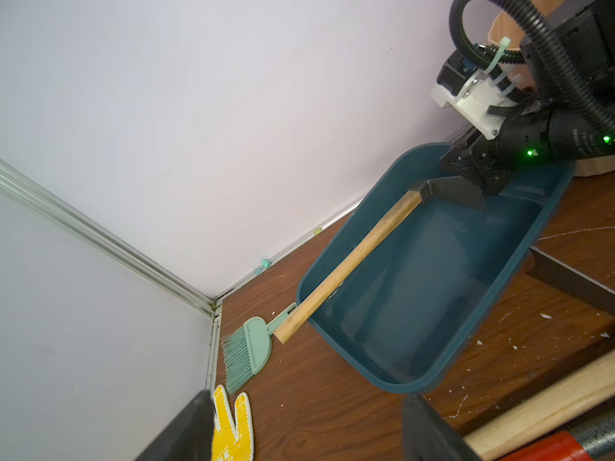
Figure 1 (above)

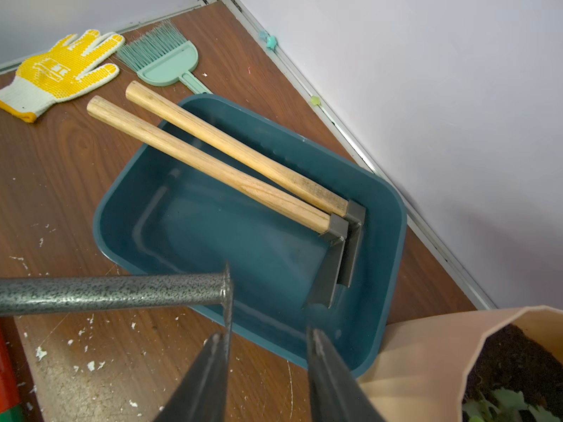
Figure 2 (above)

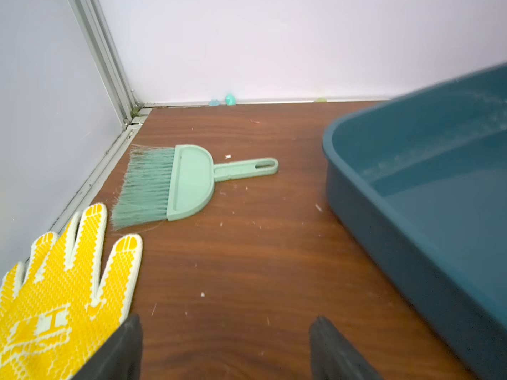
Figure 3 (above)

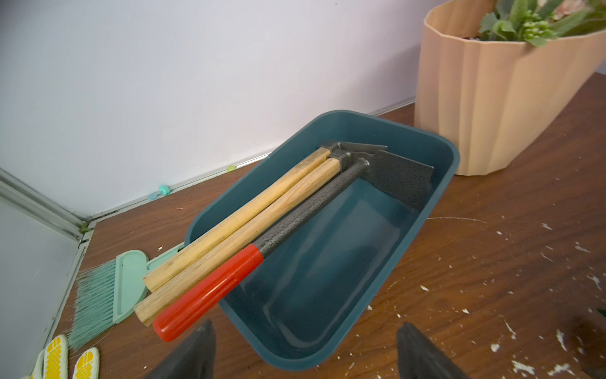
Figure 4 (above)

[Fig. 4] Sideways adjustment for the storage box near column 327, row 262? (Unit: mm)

For the storage box near column 327, row 262: 34 mm right.

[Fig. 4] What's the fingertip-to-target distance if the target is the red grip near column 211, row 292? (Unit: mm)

147 mm in a straight line.

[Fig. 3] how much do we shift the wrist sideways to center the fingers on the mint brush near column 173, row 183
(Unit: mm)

60 mm left or so.

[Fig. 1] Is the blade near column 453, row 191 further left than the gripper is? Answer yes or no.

no

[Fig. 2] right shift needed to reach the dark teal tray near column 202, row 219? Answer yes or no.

no

